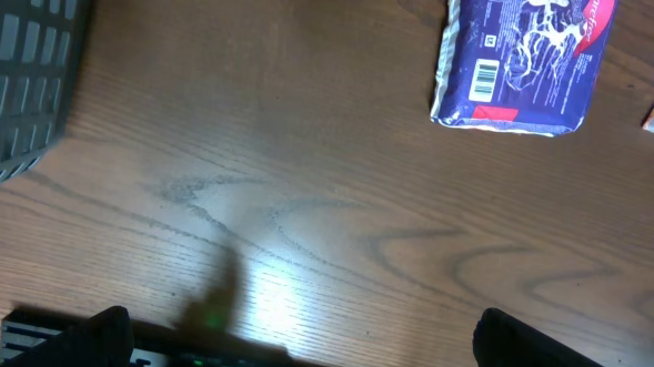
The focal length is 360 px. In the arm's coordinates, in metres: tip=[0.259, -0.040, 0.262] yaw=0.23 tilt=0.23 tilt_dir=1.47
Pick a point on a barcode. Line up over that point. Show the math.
Barcode: pixel (488, 65)
Going straight down, the gripper lands at: (279, 170)
Error right in the picture ≈ 0.170 m
Error up in the picture ≈ 0.094 m
Picture right, in the arm's axes = (cos(yaw), sin(yaw)) = (cos(0.23), sin(0.23)) = (0.974, 0.228)
Picture up, in the arm's axes = (-sin(yaw), cos(yaw)) = (-0.228, 0.974)
Move = error right × picture right + error up × picture up = 0.170 × (0.974, 0.228) + 0.094 × (-0.228, 0.974) = (0.144, 0.130) m
Goal = tip + move = (0.259, -0.040) + (0.144, 0.130) = (0.403, 0.090) m
Length of the move = √(0.144² + 0.130²) = 0.194 m
Already lined up (within 0.02 m)? 0.194 ≥ 0.02, so no
